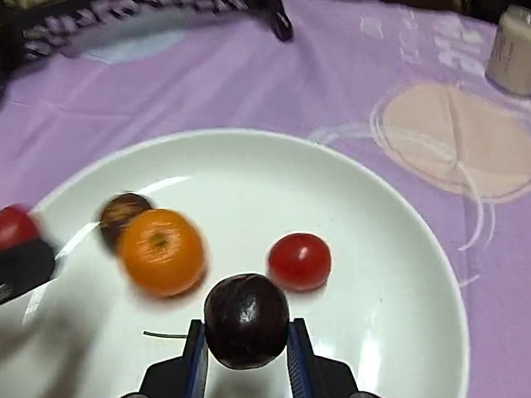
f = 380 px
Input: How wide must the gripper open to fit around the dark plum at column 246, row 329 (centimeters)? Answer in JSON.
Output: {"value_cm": 2.6}
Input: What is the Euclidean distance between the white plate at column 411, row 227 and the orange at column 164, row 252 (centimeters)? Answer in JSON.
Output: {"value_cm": 12.8}
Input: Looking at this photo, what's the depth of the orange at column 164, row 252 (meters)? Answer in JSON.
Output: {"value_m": 0.183}
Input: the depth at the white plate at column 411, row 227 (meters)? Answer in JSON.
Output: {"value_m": 0.190}
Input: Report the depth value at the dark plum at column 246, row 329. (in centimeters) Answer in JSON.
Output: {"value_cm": 11.0}
